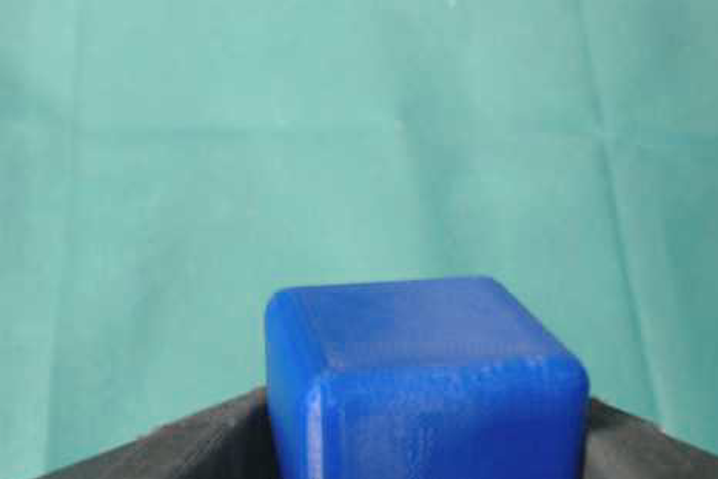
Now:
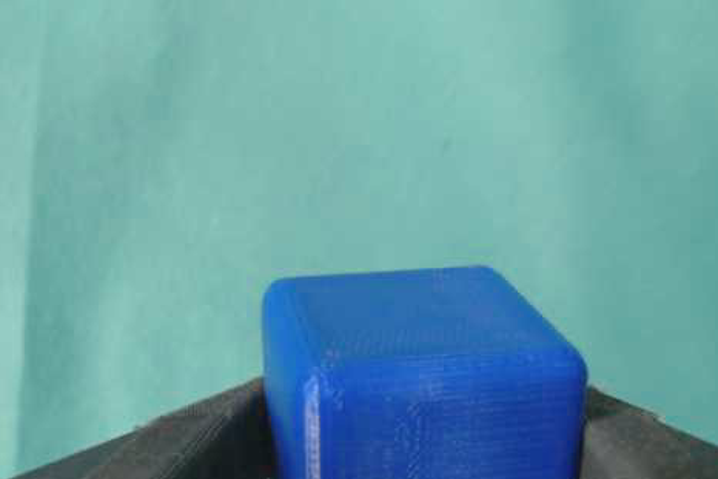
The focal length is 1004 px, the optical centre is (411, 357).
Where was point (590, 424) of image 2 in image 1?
on the gripper
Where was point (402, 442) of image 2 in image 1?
moved
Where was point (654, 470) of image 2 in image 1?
on the gripper
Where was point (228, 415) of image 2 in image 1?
on the gripper
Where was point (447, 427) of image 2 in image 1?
moved
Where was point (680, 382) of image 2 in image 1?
hidden
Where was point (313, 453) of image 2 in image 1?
moved
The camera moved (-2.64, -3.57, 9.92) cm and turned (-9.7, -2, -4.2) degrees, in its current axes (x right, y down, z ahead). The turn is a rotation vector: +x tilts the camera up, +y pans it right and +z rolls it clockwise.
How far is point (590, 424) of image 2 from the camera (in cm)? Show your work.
Match in image 1: it moves with the camera, so can't triangulate
Depth by eye ≈ 12.1 cm
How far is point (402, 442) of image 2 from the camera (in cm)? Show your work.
Match in image 1: it moved, so can't triangulate
Depth by eye ≈ 12.2 cm
